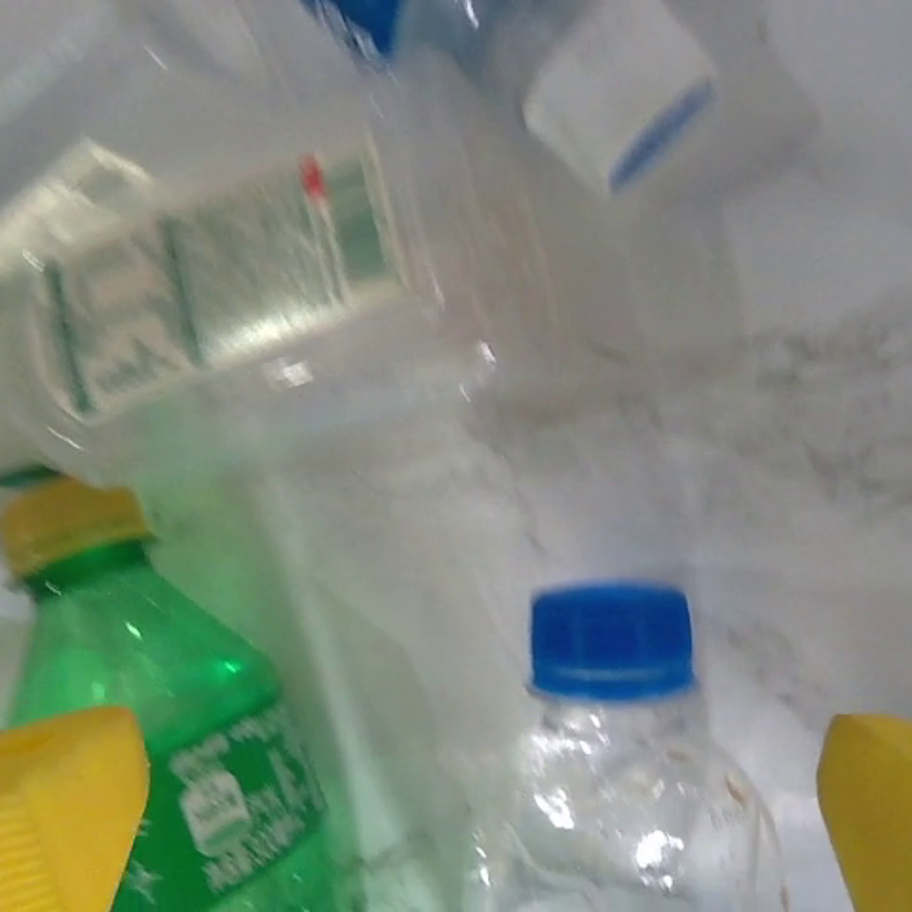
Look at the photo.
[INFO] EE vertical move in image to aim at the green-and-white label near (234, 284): up
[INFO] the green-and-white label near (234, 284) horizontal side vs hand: left
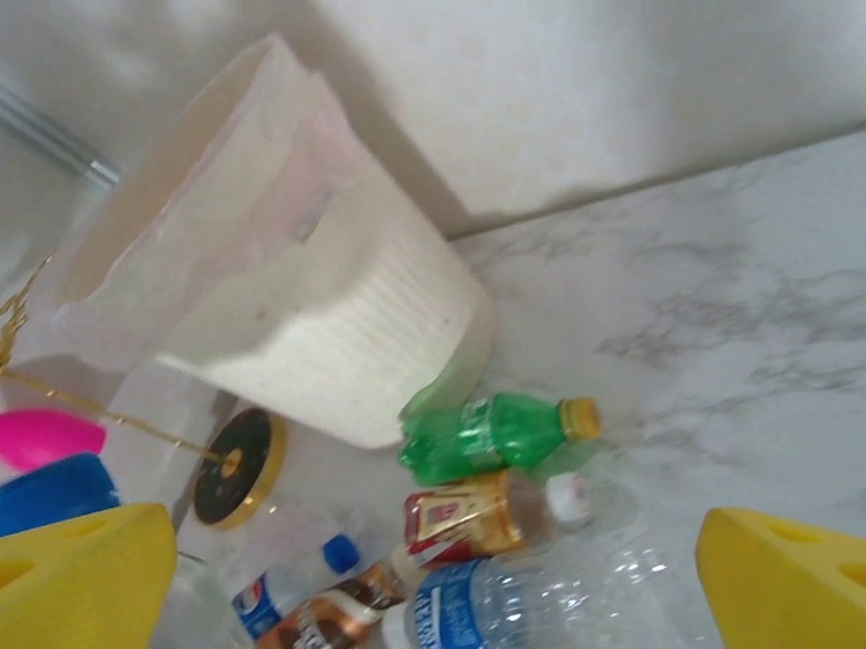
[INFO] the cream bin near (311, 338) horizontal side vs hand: left
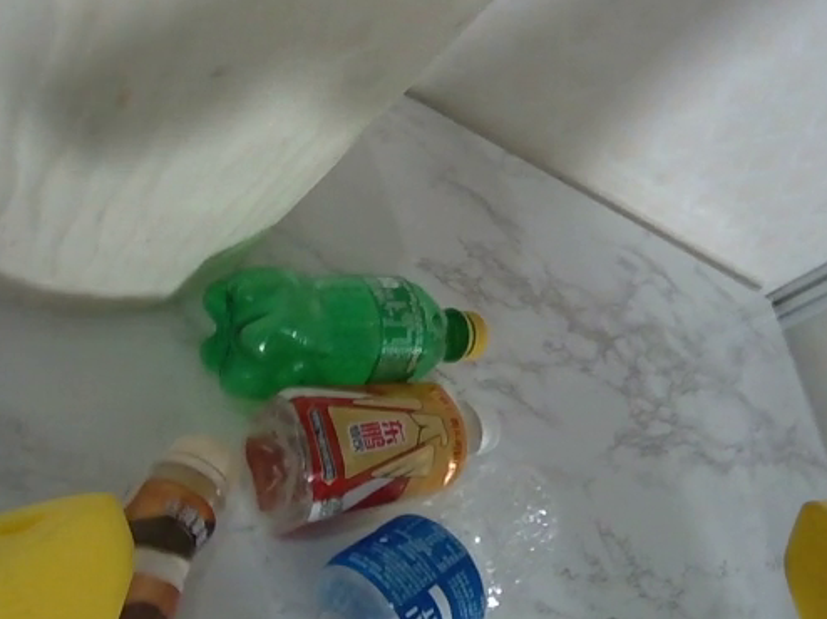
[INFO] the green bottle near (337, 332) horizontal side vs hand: left
